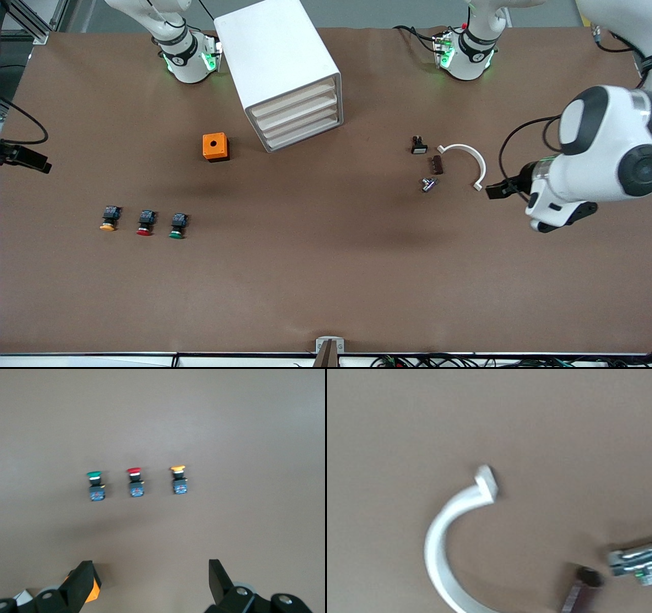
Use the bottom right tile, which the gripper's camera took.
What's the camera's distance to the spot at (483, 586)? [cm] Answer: The distance from the camera to the spot at (483, 586) is 50.4 centimeters.
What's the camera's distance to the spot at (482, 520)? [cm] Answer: The distance from the camera to the spot at (482, 520) is 47.1 centimeters.
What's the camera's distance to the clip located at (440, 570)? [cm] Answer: The distance from the camera to the clip located at (440, 570) is 49.1 centimeters.
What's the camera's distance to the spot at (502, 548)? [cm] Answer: The distance from the camera to the spot at (502, 548) is 47.8 centimeters.
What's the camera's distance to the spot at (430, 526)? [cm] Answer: The distance from the camera to the spot at (430, 526) is 49.1 centimeters.
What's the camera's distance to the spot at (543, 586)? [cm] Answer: The distance from the camera to the spot at (543, 586) is 48.4 centimeters.
